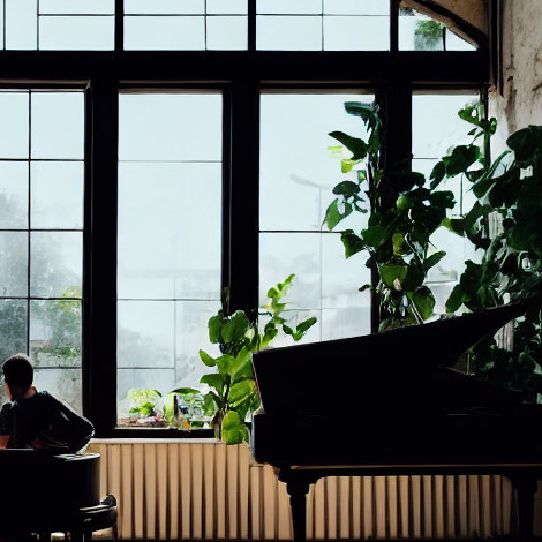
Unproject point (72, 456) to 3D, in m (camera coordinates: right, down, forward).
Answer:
(-0.82, 0.76, 4.19)

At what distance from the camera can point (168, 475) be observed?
639cm

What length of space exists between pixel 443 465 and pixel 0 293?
309 cm

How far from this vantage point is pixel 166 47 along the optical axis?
6610mm

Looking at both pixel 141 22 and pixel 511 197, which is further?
pixel 141 22

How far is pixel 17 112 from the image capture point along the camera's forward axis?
260 inches

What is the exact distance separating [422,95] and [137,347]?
250 centimetres

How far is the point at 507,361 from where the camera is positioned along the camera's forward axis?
563 cm

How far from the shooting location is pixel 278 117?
674 centimetres

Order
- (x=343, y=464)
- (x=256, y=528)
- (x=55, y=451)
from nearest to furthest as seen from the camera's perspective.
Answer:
(x=55, y=451) < (x=343, y=464) < (x=256, y=528)

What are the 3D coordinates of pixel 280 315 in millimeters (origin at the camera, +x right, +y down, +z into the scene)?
(62, 286, 6639)

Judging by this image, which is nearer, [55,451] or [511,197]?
[55,451]

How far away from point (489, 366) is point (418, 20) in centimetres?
241

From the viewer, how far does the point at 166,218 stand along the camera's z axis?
666cm

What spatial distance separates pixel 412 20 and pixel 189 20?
1457 mm

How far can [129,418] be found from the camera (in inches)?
259

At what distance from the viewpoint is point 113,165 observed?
658cm

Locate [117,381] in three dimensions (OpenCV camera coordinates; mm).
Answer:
(-991, 709, 6578)

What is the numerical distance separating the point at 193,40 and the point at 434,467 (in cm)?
318

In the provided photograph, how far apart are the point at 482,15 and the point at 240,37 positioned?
1.56m

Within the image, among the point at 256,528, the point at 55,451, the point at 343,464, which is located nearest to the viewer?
the point at 55,451

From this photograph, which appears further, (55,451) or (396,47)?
(396,47)

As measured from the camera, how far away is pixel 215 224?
669cm
